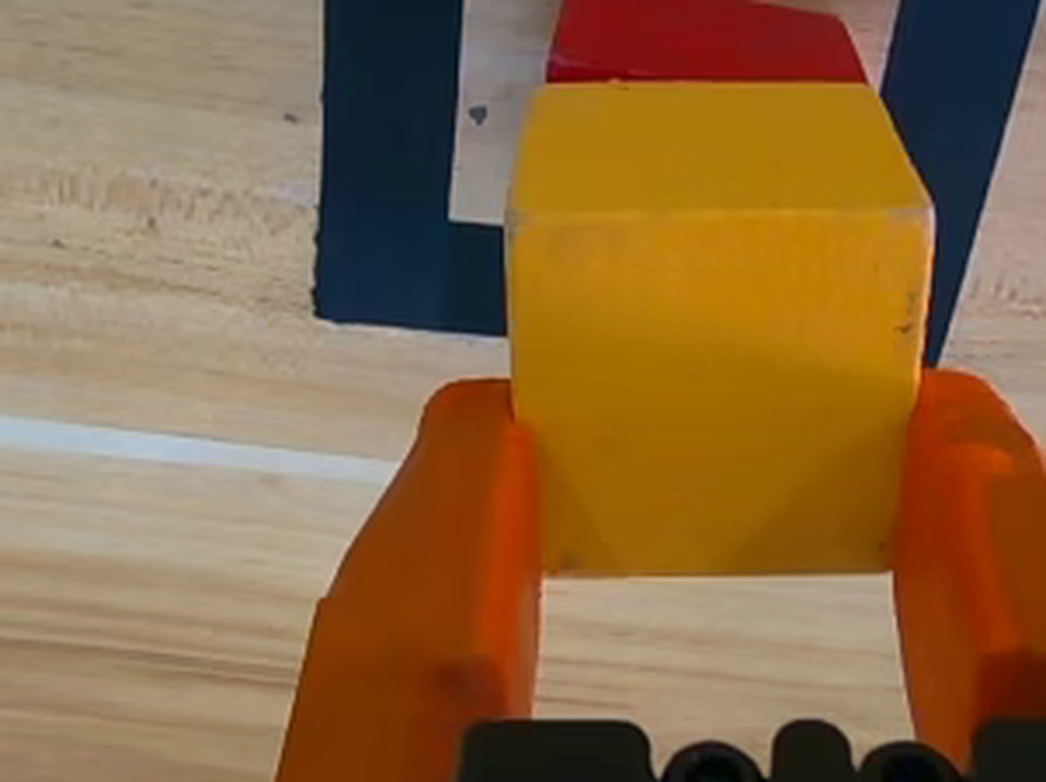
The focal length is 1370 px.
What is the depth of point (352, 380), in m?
0.227
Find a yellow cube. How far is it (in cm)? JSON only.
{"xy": [714, 335], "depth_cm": 13.0}
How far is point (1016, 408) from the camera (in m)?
0.228
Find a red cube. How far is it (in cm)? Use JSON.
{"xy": [707, 29], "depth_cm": 18.5}
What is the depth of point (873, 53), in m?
0.198
